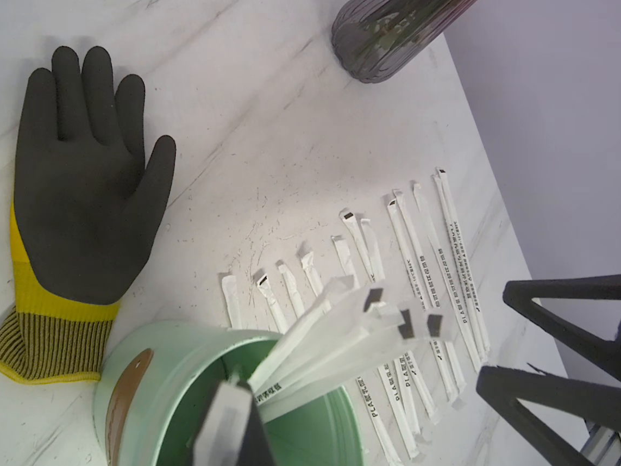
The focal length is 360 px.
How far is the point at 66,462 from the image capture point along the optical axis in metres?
0.234

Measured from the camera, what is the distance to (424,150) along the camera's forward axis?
0.545 meters

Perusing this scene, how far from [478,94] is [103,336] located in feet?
2.187

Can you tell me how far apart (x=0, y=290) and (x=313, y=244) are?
27.9cm

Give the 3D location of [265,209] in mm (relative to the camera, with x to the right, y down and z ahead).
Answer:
(-47, -23, 366)

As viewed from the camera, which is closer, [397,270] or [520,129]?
[397,270]

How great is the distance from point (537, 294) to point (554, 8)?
0.501 m

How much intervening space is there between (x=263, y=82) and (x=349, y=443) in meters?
0.322

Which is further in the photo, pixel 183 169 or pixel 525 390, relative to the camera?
pixel 183 169

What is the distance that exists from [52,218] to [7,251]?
39 mm

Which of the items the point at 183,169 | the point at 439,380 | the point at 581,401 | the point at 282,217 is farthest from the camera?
the point at 439,380

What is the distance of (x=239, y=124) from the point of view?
362mm

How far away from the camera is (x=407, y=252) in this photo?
18.81 inches

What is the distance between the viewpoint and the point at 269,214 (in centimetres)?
36.8

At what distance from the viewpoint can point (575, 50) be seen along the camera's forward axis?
588 millimetres

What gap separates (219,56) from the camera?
35.8 cm

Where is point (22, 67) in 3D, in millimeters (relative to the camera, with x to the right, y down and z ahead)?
(-227, -122, 240)

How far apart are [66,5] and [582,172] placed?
2.282 ft

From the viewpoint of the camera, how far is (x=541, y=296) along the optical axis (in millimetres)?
279

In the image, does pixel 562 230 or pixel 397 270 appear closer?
pixel 397 270

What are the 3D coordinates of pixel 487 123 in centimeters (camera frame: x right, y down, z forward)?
(28.6, -17.6, 67.5)

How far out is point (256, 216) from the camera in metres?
0.358

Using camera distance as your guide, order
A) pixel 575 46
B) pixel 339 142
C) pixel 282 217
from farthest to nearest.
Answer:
1. pixel 575 46
2. pixel 339 142
3. pixel 282 217
